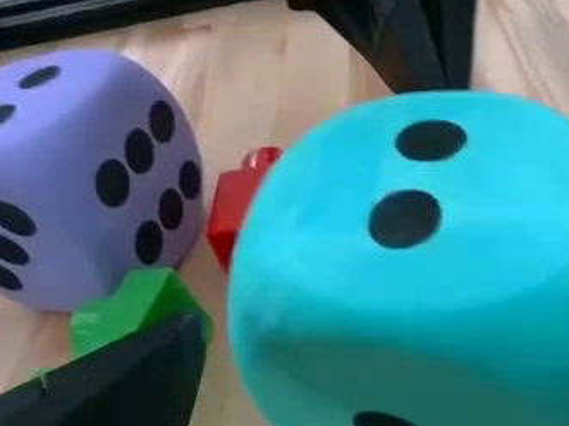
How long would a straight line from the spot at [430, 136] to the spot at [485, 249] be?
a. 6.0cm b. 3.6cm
b

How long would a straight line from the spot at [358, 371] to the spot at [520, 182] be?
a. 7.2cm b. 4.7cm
b

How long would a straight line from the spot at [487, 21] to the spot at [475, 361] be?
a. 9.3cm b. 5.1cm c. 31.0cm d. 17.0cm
c

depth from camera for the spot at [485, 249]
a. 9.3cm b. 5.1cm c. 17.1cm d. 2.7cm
a

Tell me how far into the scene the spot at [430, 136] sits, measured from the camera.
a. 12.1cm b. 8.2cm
a

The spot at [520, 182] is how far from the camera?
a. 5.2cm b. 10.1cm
b

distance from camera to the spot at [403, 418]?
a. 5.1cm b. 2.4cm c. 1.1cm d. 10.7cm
d

